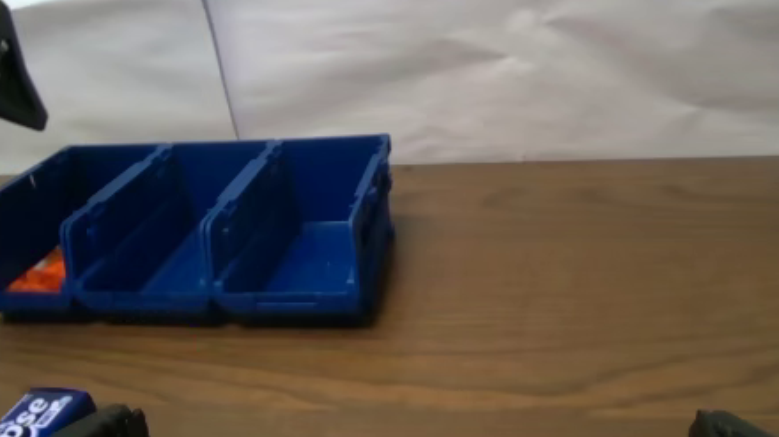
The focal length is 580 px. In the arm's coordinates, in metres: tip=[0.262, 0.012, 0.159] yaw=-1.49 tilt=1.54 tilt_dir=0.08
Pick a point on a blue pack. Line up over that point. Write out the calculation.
Blue pack: pixel (50, 406)
Where the gripper would land: below the image
Error right in the image ≈ -0.221 m
Error up in the image ≈ 0.150 m
Image right, in the arm's axes = (cos(yaw), sin(yaw)) = (cos(-1.49), sin(-1.49)) = (0.081, -0.997)
Image up, in the arm's axes = (-sin(yaw), cos(yaw)) = (0.997, 0.081)
Move = error right · image right + error up · image up = -0.221 · (0.081, -0.997) + 0.150 · (0.997, 0.081) = (0.132, 0.232) m
Target = tip + move = (0.262, 0.012) + (0.132, 0.232) = (0.394, 0.244) m
Distance to move = √(0.132² + 0.232²) = 0.267 m
Lined up to begin with (within 0.02 m)? 0.267 ≥ 0.02, so no
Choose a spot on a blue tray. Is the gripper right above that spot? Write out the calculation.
Blue tray: pixel (204, 229)
Where the gripper would land: below the image
Error right in the image ≈ -0.154 m
Error up in the image ≈ 0.250 m
Image right, in the arm's axes = (cos(yaw), sin(yaw)) = (cos(-1.49), sin(-1.49)) = (0.081, -0.997)
Image up, in the arm's axes = (-sin(yaw), cos(yaw)) = (0.997, 0.081)
Move = error right · image right + error up · image up = -0.154 · (0.081, -0.997) + 0.250 · (0.997, 0.081) = (0.237, 0.174) m
Target = tip + move = (0.262, 0.012) + (0.237, 0.174) = (0.499, 0.186) m
Distance to move = √(0.237² + 0.174²) = 0.294 m
Lined up (within 0.02 m)? 0.294 ≥ 0.02, so no
